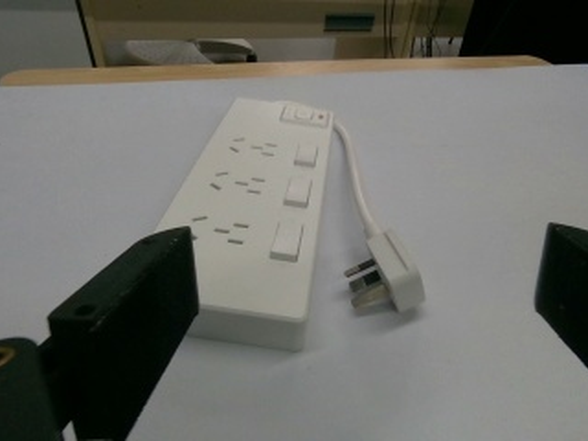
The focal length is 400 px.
- Can you see whether the spot at pixel (164, 403) or the spot at pixel (335, 293) is farther from the camera?
- the spot at pixel (335, 293)
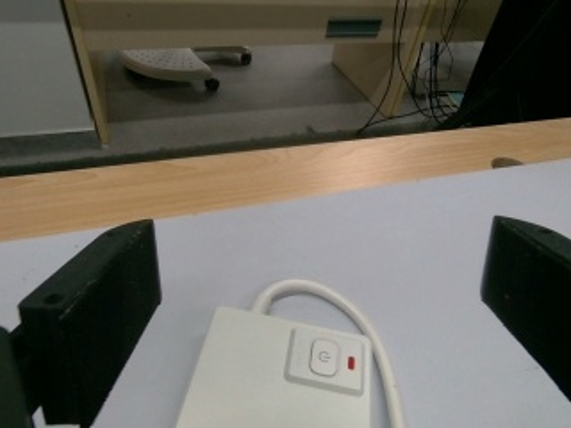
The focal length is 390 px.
- Can you see whether the spot at pixel (4, 191) or the spot at pixel (90, 163) is farther from the camera?
- the spot at pixel (90, 163)
